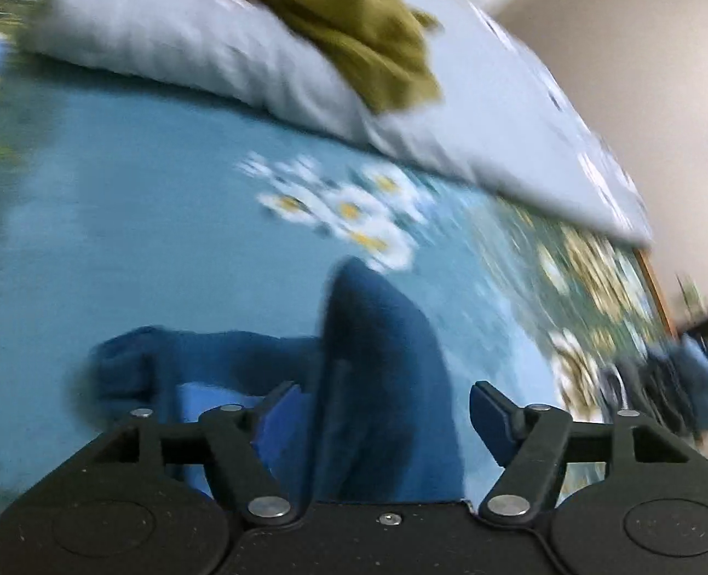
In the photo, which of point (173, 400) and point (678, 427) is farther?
point (678, 427)

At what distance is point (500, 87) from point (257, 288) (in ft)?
2.449

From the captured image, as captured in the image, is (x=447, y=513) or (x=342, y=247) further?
(x=342, y=247)

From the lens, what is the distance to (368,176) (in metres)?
0.447

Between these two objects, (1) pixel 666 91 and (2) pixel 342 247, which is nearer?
(2) pixel 342 247

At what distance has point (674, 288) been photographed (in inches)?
68.42

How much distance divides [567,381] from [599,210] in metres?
0.504

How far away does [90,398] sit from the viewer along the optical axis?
0.665 feet

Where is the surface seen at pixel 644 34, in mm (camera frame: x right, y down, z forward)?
(1864, -1708, 1801)

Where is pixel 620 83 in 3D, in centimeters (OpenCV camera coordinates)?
(168.7, -134.3, 199.1)

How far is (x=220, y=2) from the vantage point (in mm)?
329

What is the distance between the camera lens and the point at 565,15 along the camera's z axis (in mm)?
2294

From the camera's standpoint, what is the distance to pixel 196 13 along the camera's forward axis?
29.7cm

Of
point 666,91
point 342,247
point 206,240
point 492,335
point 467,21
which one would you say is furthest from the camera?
point 666,91

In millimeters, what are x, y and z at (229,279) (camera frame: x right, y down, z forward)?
(-94, -6, 299)

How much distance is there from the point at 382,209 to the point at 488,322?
17.5 cm

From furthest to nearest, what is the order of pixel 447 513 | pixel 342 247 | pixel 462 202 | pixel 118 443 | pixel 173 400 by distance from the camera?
1. pixel 462 202
2. pixel 342 247
3. pixel 173 400
4. pixel 118 443
5. pixel 447 513

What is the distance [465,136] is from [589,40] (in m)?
2.674

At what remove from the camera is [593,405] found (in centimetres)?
51.0

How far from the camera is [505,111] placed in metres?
0.702

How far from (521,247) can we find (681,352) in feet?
1.032

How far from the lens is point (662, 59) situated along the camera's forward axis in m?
1.721

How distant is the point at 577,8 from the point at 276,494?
3.457m
